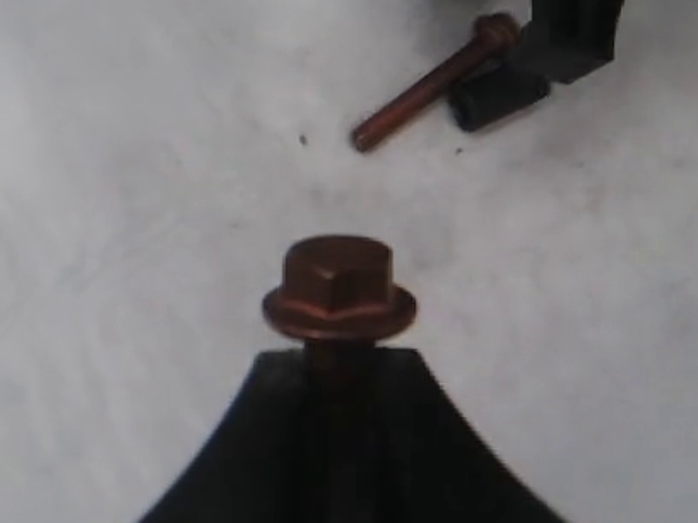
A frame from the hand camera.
Prompt: Estimate the real-world distance between the spot at pixel (341, 43) and the copper bolt at (339, 289). Use centimeters. Return JSON.
Response: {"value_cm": 21.9}

Prompt: How far is the spot at pixel (124, 448) from where the picture was taken (centimeters)? Return JSON.
Response: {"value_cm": 26.6}

Prompt: does the camera sit more than 5 cm from the copper bolt at (339, 289)
Return JSON.
Response: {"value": true}

Prompt: How far is the spot at pixel (594, 470) from where the picture was taken (centimeters)? Return JSON.
Response: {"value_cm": 28.7}

Prompt: Compute the depth of the spot at pixel (685, 118) in camera coordinates. Use centimeters. Return JSON.
Response: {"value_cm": 31.6}

Prompt: What's the z-distance of the spot at pixel (341, 43) from the camera (centimeters)? Return JSON.
Response: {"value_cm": 30.4}

